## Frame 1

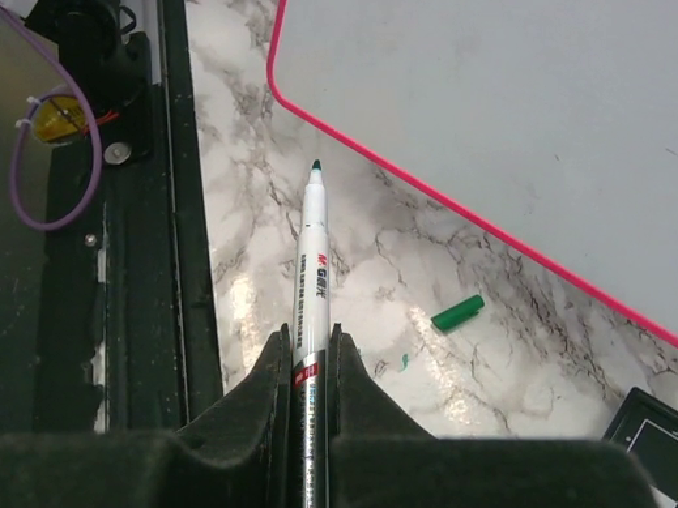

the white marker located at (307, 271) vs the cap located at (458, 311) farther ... the cap
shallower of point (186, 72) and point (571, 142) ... point (571, 142)
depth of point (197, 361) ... 41.5 cm
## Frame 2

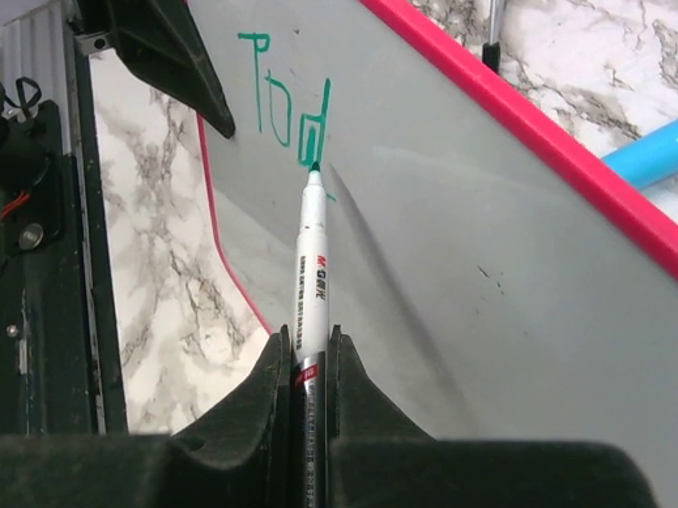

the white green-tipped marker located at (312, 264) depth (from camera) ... 15.0 cm
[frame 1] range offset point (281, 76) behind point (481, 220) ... 6.2 cm
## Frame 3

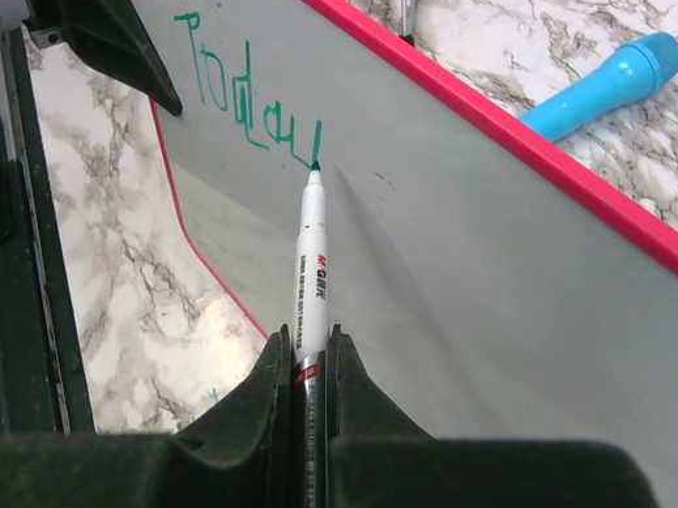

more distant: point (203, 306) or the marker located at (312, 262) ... point (203, 306)
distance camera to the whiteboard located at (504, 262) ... 15.7 cm
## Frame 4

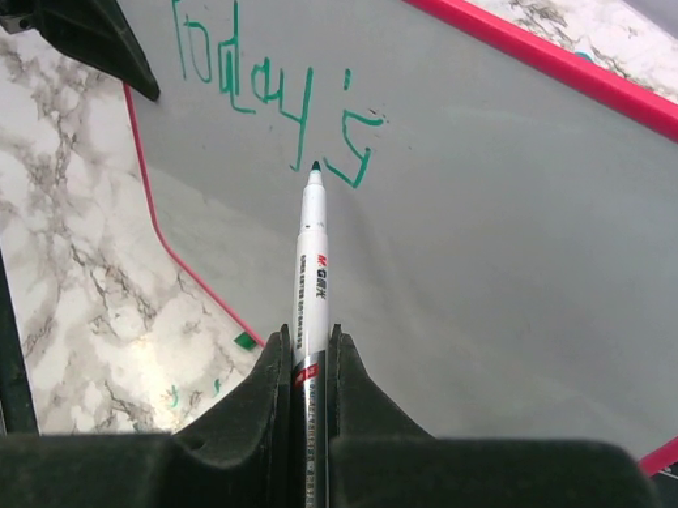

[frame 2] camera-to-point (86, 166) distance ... 57.0 cm
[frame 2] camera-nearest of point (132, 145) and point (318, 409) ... point (318, 409)
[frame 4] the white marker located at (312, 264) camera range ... 14.8 cm
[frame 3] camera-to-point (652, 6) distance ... 49.2 cm
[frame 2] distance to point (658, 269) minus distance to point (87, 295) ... -39.6 cm
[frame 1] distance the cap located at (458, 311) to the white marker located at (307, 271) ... 26.5 cm
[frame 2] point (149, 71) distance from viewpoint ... 28.0 cm
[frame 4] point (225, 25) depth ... 24.0 cm
